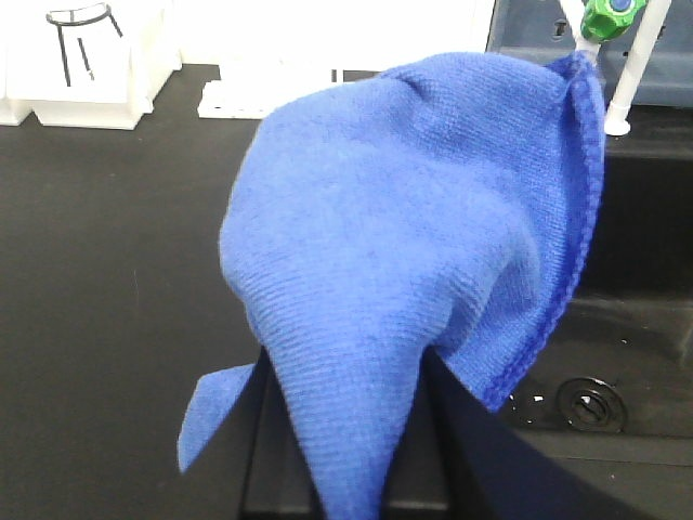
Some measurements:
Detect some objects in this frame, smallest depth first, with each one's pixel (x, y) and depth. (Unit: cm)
white plastic container: [270, 54]; 69.7 cm
white plastic container: [109, 75]; 72.7 cm

